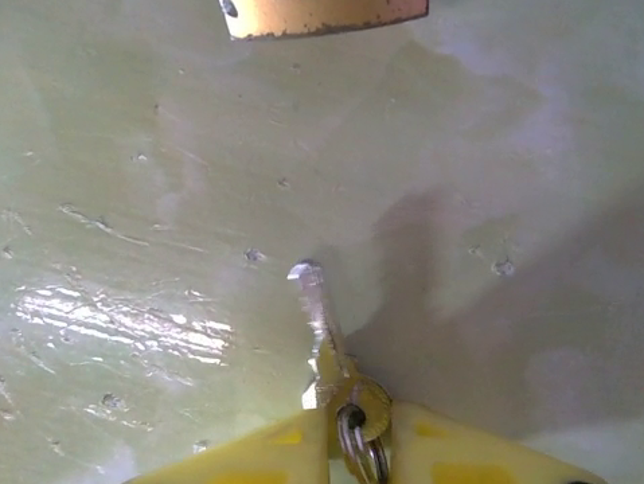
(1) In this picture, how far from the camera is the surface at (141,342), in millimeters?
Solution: 96 millimeters
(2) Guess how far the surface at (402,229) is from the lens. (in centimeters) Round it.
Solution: 9 centimeters
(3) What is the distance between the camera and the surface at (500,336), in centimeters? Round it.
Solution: 9 centimeters
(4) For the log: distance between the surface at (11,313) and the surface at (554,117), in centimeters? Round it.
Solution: 10 centimeters
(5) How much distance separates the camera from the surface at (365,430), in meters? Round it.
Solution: 0.09 meters
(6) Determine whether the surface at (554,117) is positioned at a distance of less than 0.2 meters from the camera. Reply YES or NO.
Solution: YES
